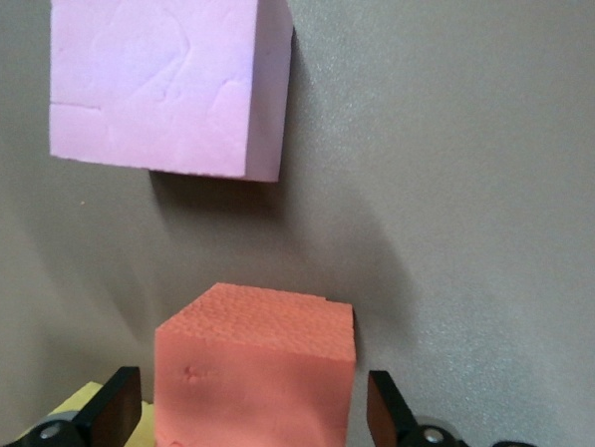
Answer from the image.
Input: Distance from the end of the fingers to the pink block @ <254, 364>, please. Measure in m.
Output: 0.060 metres
